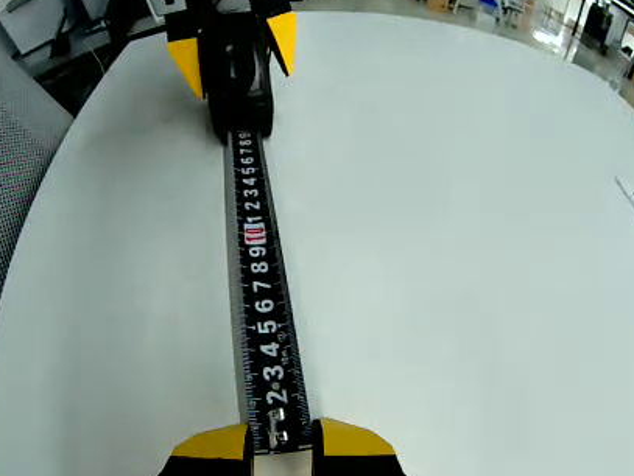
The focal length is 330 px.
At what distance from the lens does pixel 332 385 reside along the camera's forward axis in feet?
0.426

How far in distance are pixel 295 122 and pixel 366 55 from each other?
162mm

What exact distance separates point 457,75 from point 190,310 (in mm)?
345

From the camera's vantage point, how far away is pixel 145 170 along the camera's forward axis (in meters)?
0.200

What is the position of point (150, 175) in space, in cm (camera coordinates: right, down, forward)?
(-11.0, -4.4, 19.8)

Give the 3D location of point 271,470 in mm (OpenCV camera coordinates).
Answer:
(-16, 92, 106)

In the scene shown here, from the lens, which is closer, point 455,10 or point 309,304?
point 309,304

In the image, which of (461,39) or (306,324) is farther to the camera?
(461,39)

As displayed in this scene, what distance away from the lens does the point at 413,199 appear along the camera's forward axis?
0.194 meters

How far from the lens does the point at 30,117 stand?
22.9cm

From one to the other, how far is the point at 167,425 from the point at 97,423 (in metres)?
0.037

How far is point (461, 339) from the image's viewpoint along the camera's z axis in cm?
14.4

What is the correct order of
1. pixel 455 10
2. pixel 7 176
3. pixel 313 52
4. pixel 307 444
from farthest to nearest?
pixel 455 10, pixel 313 52, pixel 7 176, pixel 307 444

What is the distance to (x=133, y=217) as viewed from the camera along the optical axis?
177 millimetres

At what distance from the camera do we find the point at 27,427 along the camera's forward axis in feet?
0.318

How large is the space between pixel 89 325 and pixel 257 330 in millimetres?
91

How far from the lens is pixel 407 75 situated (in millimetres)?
293

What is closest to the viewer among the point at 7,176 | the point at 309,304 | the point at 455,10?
the point at 309,304

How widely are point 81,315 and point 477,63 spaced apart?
0.474 metres

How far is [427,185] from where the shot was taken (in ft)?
0.662

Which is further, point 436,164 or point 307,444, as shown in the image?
point 436,164

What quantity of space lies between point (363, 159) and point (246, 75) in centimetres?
9.8

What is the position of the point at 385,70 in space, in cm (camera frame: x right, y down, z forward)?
(7.1, -16.7, 29.5)
